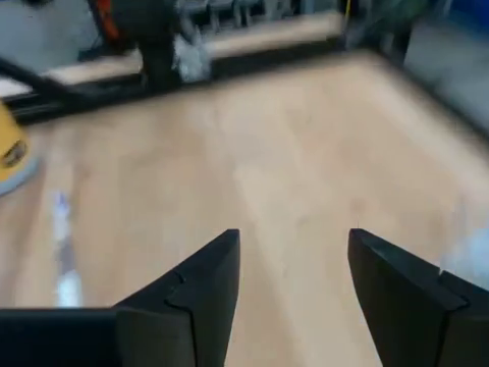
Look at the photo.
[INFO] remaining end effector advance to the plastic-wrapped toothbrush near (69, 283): 16 cm
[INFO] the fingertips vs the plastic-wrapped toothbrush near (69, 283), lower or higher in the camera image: higher
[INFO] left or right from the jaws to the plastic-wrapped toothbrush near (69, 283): left
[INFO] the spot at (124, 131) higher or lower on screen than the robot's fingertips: higher
